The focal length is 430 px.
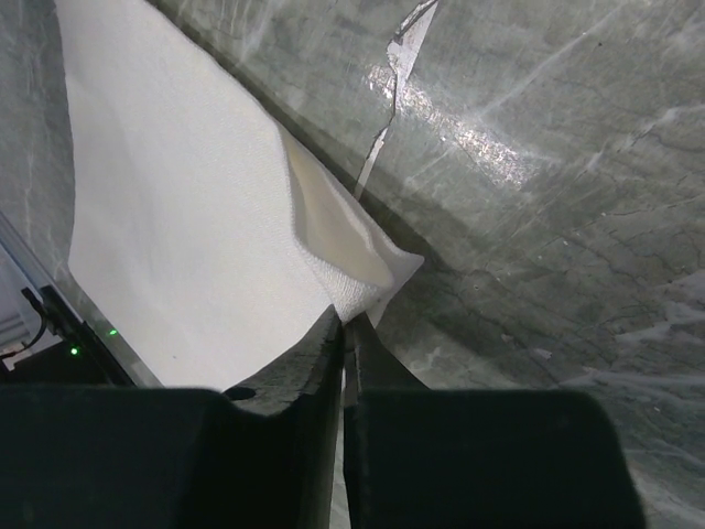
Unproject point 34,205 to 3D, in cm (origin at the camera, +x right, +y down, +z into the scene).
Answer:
(-32.4, -5.6, 42.6)

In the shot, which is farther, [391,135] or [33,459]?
[391,135]

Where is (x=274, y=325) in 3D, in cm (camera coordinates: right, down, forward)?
(-4.1, 3.0, 20.6)

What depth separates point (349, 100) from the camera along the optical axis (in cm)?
13.9

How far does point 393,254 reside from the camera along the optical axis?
0.14m

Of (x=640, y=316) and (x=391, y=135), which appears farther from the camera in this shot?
(x=391, y=135)

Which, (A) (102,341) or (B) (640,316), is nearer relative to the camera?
(B) (640,316)

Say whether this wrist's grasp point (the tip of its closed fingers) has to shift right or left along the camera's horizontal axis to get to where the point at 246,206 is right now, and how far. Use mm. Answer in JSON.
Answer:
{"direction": "left", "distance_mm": 44}

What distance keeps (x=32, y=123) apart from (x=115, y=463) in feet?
1.34

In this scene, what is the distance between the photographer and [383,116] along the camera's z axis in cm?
13.3

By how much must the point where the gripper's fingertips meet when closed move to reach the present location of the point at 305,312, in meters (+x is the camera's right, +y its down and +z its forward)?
(-0.018, 0.003, 0.038)

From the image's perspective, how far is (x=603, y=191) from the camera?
0.337 ft

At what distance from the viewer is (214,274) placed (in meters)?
0.23

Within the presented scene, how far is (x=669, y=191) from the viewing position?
0.09 meters

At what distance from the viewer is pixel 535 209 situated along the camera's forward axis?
0.376ft

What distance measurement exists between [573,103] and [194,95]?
15.1cm

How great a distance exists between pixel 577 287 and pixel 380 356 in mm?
59

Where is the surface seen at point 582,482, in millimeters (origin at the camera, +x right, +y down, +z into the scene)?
(15, 15, 29)

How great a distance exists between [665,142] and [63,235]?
0.46 meters

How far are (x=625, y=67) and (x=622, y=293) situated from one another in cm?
5.3

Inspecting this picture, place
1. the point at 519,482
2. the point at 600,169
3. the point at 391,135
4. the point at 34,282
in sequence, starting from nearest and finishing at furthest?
the point at 519,482, the point at 600,169, the point at 391,135, the point at 34,282

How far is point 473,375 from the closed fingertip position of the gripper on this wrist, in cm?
4.9

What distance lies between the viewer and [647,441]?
119 mm

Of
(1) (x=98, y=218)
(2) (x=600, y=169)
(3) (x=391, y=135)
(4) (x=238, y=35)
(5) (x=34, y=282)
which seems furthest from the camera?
(5) (x=34, y=282)

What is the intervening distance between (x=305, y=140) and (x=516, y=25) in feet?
0.27

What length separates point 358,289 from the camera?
13.6 cm

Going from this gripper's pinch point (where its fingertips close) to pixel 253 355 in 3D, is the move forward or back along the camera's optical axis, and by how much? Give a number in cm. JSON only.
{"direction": "forward", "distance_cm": 8.1}
